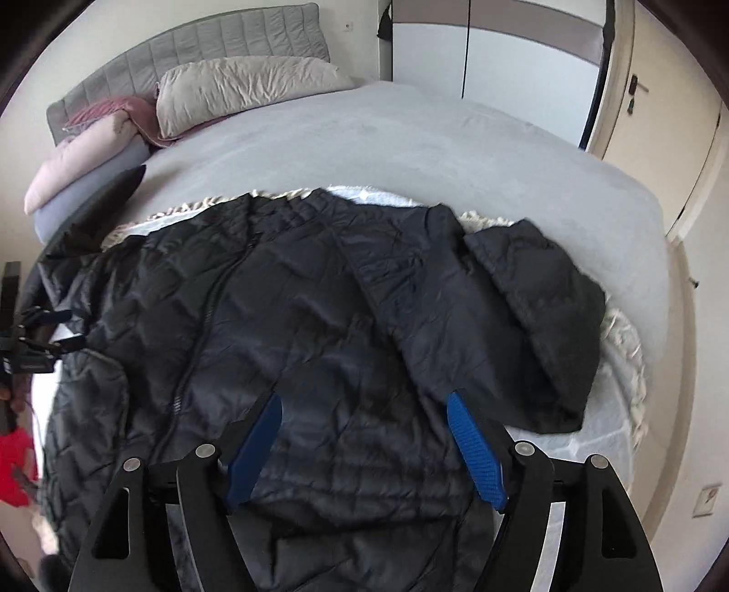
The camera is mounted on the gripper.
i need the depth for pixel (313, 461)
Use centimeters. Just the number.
19.5
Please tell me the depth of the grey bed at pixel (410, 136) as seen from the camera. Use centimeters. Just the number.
58.6
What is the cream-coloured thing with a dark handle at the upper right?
A door
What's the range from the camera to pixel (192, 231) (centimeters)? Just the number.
37.6
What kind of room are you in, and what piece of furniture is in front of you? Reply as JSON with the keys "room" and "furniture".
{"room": "bedroom", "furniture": "bed"}
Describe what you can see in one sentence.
A black quilted jacket is spread out on a grey bed with pillows at its head, with the gripper's two blue-tipped fingers in front of it and another black gripper at the left edge.
